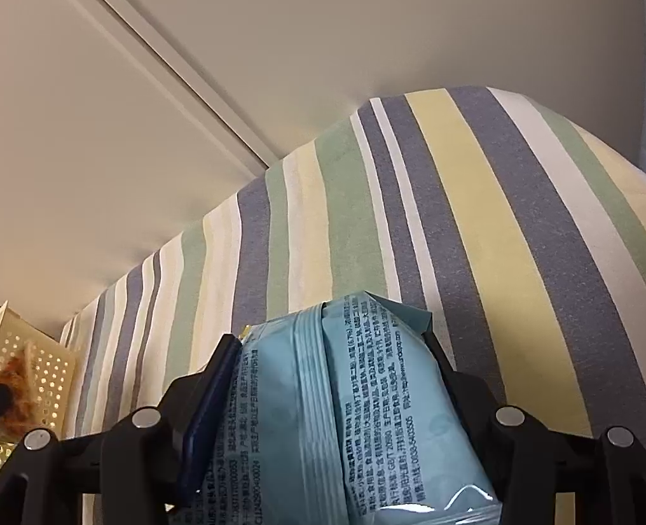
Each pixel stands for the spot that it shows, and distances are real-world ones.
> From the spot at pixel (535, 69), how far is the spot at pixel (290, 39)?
About 20.5 cm, straight-line.
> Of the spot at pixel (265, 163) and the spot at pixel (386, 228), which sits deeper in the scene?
It's the spot at pixel (265, 163).
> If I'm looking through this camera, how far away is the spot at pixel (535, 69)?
26.7 cm from the camera.
